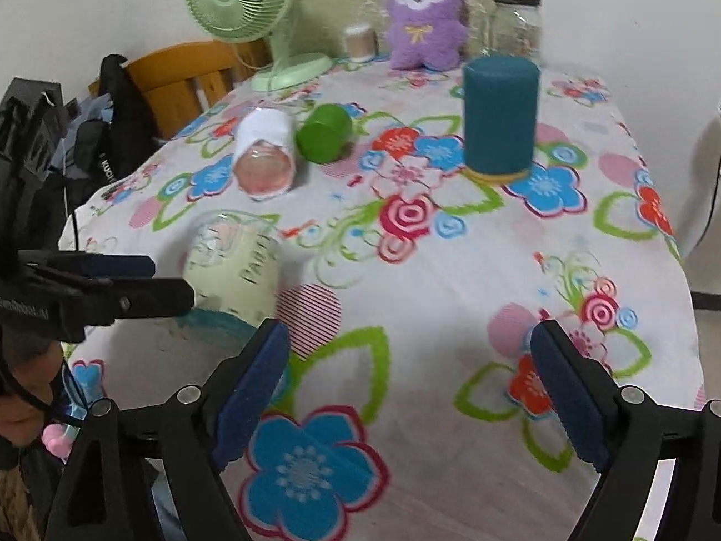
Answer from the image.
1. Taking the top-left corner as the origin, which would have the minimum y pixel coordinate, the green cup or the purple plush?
the purple plush
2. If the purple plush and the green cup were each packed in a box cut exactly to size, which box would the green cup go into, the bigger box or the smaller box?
the smaller box
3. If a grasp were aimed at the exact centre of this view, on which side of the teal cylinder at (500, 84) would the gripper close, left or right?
left
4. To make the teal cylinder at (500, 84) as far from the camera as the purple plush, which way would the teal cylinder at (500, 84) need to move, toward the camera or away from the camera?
away from the camera
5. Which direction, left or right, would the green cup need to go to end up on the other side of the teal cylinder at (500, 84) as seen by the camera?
right
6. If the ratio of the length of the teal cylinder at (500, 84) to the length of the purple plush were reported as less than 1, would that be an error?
no
